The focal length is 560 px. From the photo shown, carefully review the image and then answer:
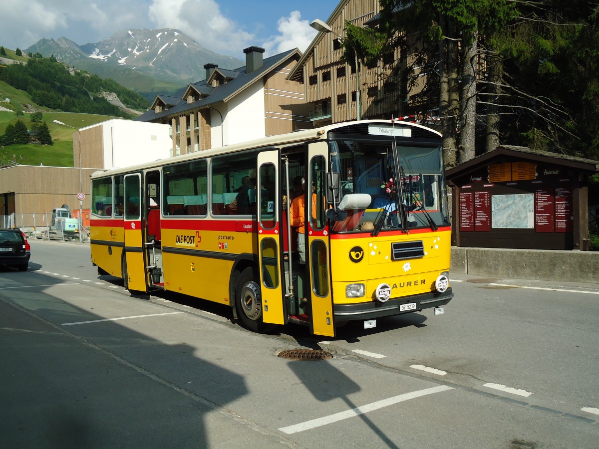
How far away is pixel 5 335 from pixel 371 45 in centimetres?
1518

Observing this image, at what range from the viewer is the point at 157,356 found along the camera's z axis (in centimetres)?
736

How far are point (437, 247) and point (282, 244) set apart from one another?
2.18 metres

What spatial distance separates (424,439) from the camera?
4.52m

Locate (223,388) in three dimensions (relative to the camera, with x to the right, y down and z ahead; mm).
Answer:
(-811, 1746, 5984)

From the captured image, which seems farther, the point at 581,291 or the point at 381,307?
the point at 581,291

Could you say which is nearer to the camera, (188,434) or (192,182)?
(188,434)

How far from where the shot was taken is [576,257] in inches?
505

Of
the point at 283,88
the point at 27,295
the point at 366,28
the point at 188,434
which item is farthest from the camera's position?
the point at 283,88

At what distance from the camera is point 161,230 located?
11508 mm

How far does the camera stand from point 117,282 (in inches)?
621

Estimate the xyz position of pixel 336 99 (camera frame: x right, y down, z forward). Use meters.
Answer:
(2.76, -9.40, 42.25)

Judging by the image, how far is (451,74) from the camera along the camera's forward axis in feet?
64.2

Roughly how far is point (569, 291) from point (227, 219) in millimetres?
7453

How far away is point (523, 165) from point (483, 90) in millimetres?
9112

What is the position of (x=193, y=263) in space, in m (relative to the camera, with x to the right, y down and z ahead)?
(-1.97, 0.72, 10.42)

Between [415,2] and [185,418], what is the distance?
16.8m

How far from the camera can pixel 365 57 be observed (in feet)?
65.0

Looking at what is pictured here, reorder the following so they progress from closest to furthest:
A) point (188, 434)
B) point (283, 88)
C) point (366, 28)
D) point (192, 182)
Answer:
point (188, 434) < point (192, 182) < point (366, 28) < point (283, 88)

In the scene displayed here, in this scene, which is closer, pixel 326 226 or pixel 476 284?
pixel 326 226

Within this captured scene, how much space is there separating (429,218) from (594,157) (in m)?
12.8

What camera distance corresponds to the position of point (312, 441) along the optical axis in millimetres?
4527

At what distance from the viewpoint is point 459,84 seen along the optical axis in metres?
20.1
